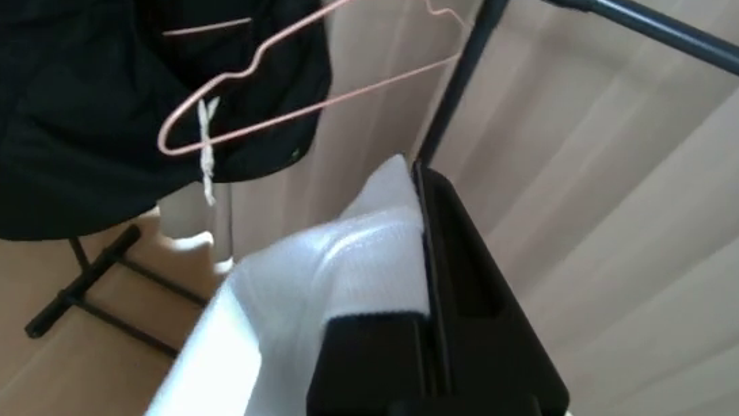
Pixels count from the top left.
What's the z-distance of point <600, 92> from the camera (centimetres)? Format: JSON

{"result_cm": 67.9}

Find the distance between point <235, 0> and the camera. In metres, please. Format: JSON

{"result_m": 0.594}

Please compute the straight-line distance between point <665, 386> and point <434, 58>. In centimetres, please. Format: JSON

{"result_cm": 102.0}

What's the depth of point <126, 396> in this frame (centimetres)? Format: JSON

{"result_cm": 118.2}

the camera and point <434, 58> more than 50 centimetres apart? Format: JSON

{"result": true}

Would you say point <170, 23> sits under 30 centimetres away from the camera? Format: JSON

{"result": false}

